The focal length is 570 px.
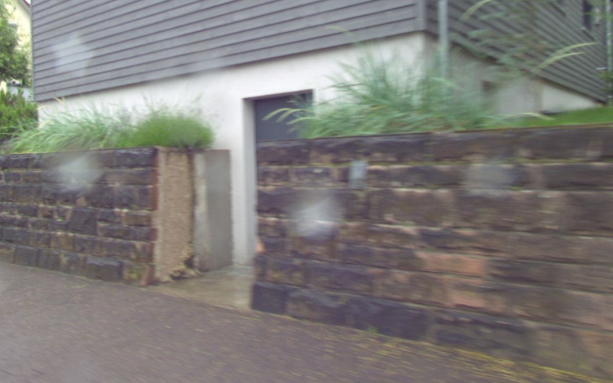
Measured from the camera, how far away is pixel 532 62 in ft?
15.2

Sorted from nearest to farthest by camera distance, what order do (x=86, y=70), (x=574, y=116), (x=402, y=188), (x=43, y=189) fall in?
(x=402, y=188), (x=574, y=116), (x=43, y=189), (x=86, y=70)

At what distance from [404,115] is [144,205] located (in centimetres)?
274

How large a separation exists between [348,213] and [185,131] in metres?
2.67

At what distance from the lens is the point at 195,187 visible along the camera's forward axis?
6.26 metres

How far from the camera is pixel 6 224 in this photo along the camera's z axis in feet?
23.8

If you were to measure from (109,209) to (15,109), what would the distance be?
11.3m

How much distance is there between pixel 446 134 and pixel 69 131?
5.28m

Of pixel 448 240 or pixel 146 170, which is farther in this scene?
pixel 146 170

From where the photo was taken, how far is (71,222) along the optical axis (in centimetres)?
641

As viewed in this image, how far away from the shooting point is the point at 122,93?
7.95 m

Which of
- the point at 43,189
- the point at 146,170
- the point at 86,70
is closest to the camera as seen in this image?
the point at 146,170

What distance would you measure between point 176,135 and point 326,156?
245 cm

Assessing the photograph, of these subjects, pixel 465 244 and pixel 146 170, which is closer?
pixel 465 244

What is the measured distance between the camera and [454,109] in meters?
4.78

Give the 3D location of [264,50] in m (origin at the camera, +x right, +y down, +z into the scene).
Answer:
(-0.48, -1.59, 6.52)

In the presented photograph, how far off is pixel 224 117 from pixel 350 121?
2283mm

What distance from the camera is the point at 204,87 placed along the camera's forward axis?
709cm

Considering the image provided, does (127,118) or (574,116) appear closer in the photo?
(574,116)

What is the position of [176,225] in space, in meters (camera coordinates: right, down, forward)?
(-1.40, 0.36, 5.99)

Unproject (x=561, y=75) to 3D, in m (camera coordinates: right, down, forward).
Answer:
(4.21, -1.92, 10.27)

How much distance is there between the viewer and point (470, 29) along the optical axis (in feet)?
15.0

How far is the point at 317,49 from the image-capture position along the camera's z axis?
6159 millimetres
